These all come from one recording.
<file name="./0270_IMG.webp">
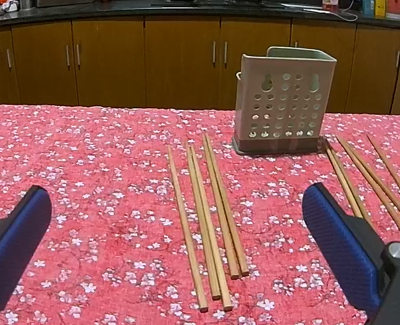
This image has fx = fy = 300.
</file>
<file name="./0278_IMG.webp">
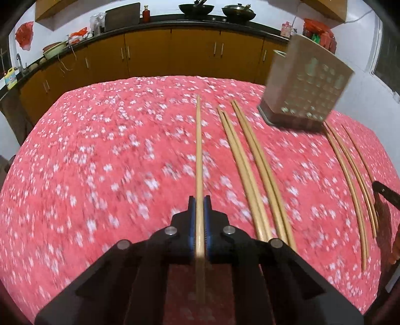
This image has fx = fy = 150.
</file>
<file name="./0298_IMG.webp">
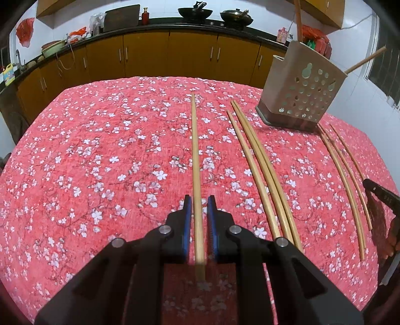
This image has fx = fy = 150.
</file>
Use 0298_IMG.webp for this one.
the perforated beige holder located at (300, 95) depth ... 0.181 m
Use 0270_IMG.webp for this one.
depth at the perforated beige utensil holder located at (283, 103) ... 0.398 m
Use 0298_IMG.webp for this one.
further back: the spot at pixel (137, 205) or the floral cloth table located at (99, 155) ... The floral cloth table located at (99, 155)
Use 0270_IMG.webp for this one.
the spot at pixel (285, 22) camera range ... 1.401 m
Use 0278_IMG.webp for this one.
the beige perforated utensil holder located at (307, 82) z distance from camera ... 0.146 m
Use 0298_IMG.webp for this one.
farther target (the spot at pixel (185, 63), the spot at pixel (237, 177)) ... The spot at pixel (185, 63)
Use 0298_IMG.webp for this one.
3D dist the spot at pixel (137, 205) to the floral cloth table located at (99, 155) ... 0.080 m
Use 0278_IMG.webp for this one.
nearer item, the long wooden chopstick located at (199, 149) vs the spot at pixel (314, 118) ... The long wooden chopstick located at (199, 149)
